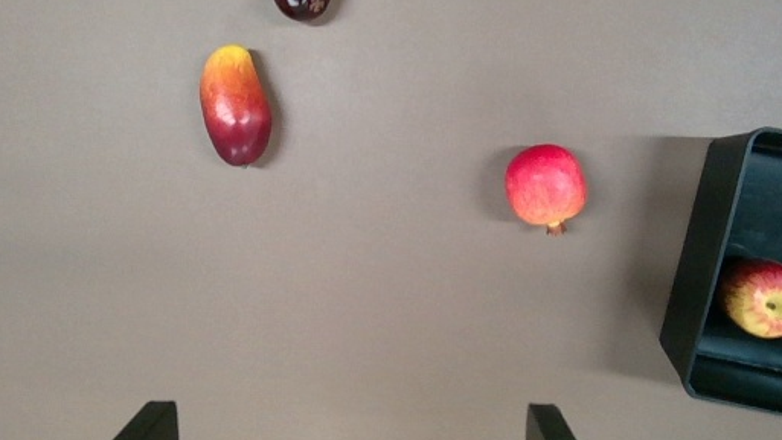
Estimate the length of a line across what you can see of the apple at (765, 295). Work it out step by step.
True span ≈ 7.0 cm
Endpoints: (753, 334), (777, 262)
Apparent span = √((777 - 753)² + (334 - 262)²) = 76 px
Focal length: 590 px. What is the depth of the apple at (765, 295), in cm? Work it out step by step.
Depth = focal length · true span / apparent span = 590 · 7.0 / 76 = 54.3 cm
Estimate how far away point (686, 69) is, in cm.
57.3
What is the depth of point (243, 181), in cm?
64.7
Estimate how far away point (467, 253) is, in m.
0.627
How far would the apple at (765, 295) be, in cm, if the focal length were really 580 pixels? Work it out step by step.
Depth = focal length · true span / apparent span = 580 · 7.0 / 76 = 53.4 cm
